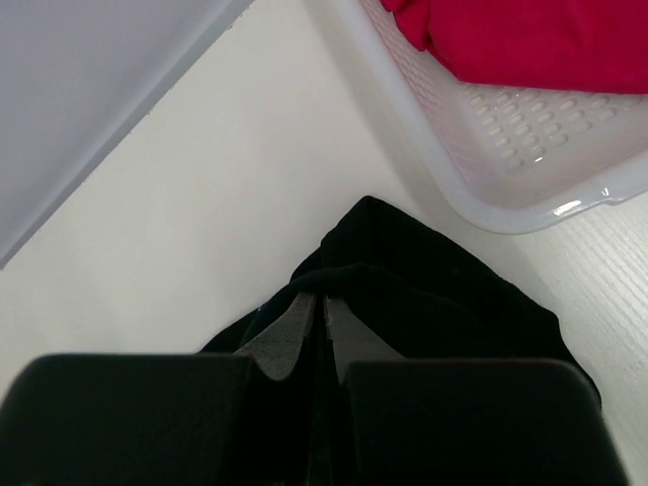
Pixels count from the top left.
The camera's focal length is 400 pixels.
The distance between the camera and the spot at pixel column 460, row 277 comes out to 28 centimetres.
In the comparison between the spot at pixel column 168, row 293 and the spot at pixel column 434, row 349, the closer to the camera is the spot at pixel column 434, row 349.
Comparing the spot at pixel column 458, row 336 with the spot at pixel column 622, row 184, the nearer to the camera is the spot at pixel column 622, row 184.
The spot at pixel column 290, row 219 is at a depth of 36 centimetres.
The distance between the lens and the spot at pixel column 616, row 397 is 26 centimetres.
